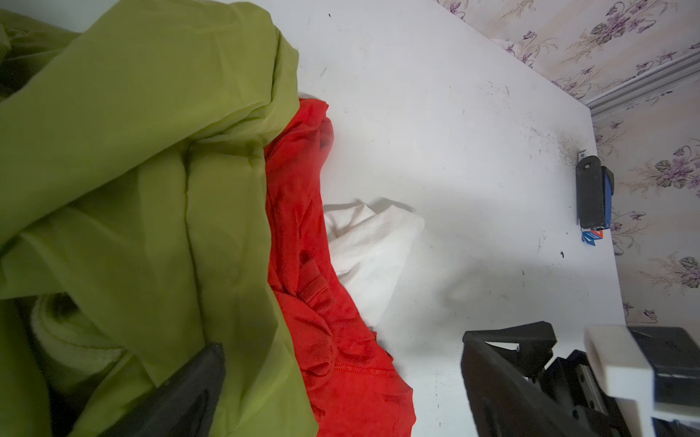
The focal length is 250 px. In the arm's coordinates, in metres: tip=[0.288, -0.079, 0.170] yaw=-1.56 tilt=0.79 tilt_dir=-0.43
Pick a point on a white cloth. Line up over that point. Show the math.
White cloth: at (370, 239)
Where the gripper would land: (290, 320)
Error right in the image ≈ 0.092 m
Error up in the image ≈ 0.067 m
Image right, in the arm's axes = (cos(yaw), sin(yaw)) = (cos(-1.56), sin(-1.56)) = (0.011, -1.000)
Image up, in the arm's axes = (-sin(yaw), cos(yaw)) = (1.000, 0.011)
Move = error right × image right + error up × image up = 0.092 × (0.011, -1.000) + 0.067 × (1.000, 0.011) = (0.068, -0.091) m
Target = tip + move = (0.288, -0.079) + (0.068, -0.091) = (0.356, -0.170) m
Distance to move = √(0.068² + (-0.091)²) = 0.114 m
Lined up before the move (within 0.02 m)? 0.114 ≥ 0.02, so no
